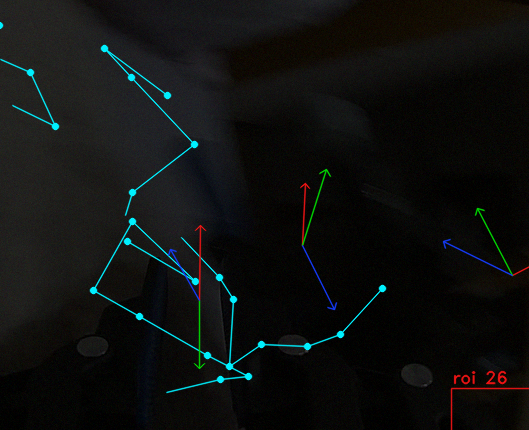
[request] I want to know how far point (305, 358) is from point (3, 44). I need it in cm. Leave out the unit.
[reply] 14.7
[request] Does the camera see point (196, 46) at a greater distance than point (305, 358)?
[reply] yep
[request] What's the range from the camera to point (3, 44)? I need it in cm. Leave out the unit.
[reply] 11.9
